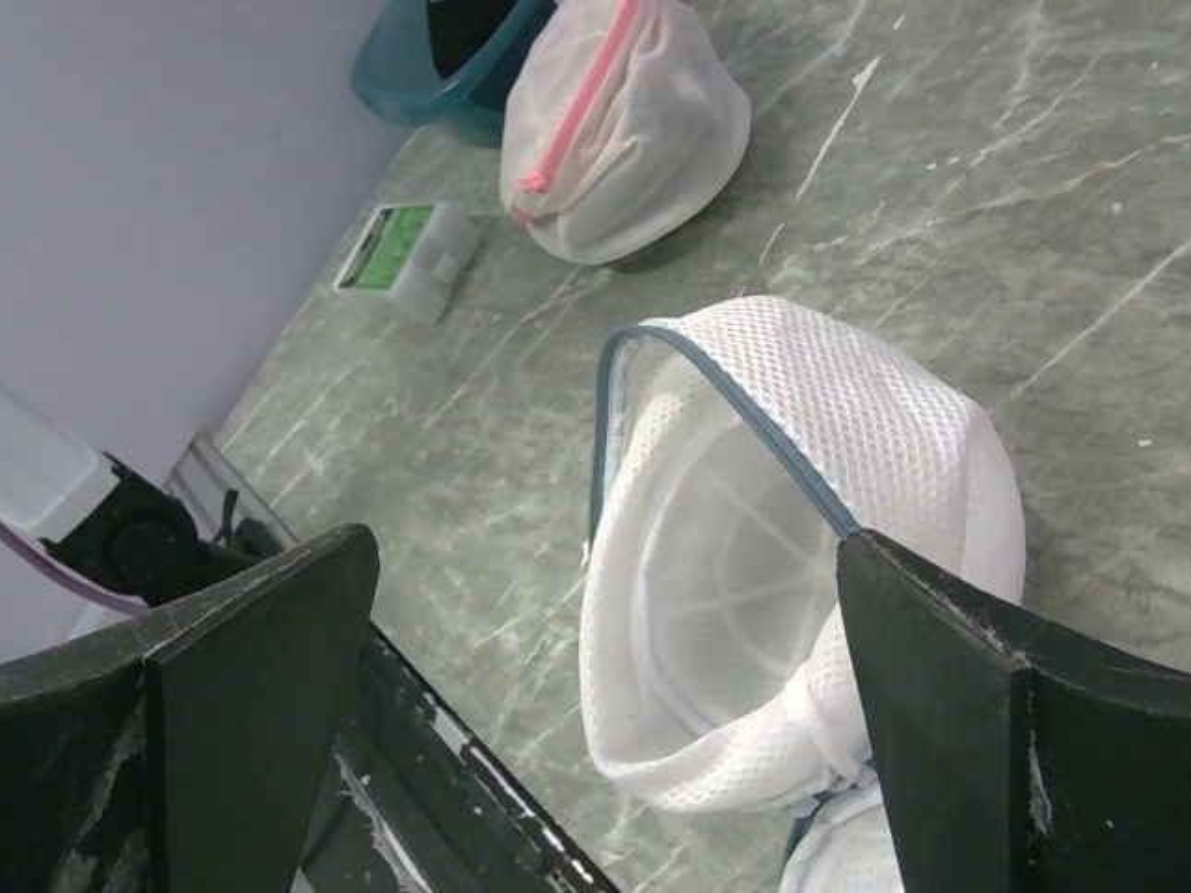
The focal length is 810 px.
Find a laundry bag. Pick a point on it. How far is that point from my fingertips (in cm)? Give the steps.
Where the fingertips would meet: pixel (606, 544), depth: about 14.9 cm
Laundry bag: pixel (784, 438), depth: about 23.9 cm
Forward = object depth - fingertip depth = 23.9 - 14.9 = 9.0 cm
Right of the fingertips: about 4.9 cm
Down from the fingertips: about -2.0 cm
Distance = sqrt(forward^2 + right^2 + down^2) = sqrt(9.0^2 + 4.9^2 + (-2.0)^2) = 10.4 cm
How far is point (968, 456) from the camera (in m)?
0.245
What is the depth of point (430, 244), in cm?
59.3
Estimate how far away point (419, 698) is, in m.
0.448
